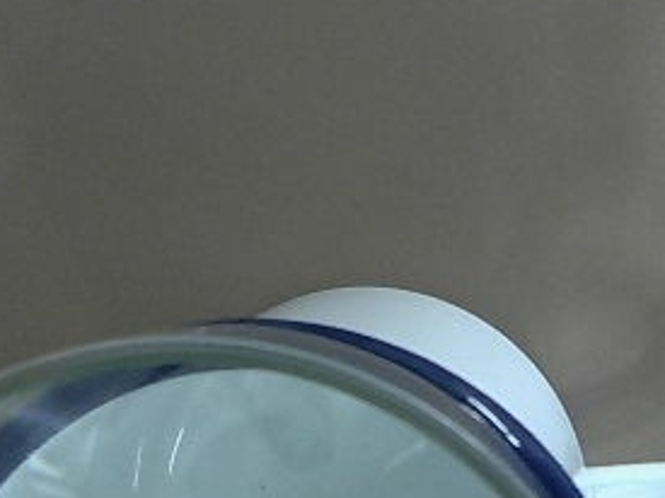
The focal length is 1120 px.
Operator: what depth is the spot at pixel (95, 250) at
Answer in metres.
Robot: 0.276
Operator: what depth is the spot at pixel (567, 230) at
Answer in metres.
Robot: 0.253
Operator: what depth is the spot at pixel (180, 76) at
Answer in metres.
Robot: 0.268
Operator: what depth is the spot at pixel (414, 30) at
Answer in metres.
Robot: 0.256
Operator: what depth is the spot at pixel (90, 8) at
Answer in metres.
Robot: 0.271
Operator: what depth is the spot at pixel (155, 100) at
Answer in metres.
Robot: 0.270
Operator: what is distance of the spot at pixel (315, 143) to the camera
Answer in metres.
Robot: 0.263
